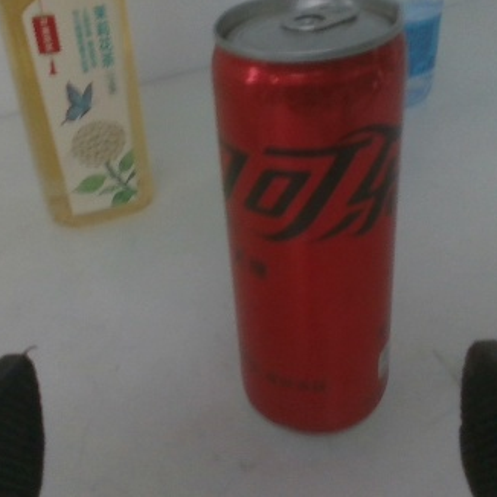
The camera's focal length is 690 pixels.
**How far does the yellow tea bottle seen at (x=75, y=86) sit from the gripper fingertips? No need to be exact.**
The yellow tea bottle seen at (x=75, y=86) is 26 cm away.

